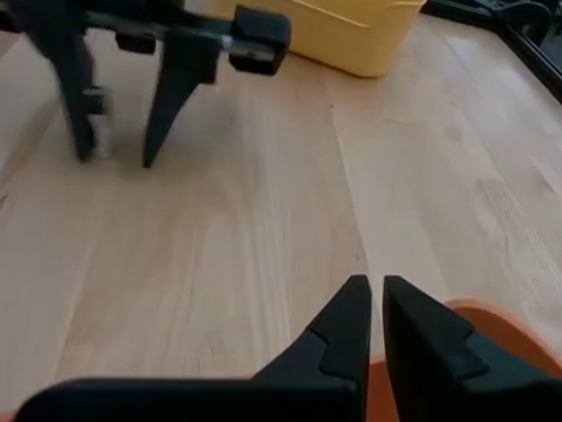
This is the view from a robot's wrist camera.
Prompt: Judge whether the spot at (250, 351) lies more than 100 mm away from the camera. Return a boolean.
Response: True

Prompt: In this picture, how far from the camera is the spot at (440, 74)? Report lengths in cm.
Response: 44 cm.

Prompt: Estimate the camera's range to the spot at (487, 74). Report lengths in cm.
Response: 47 cm.

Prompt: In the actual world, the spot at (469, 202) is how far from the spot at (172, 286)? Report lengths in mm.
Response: 209 mm.

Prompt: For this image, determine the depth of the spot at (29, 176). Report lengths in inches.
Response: 9 in.

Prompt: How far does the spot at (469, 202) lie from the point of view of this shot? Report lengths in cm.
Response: 29 cm.

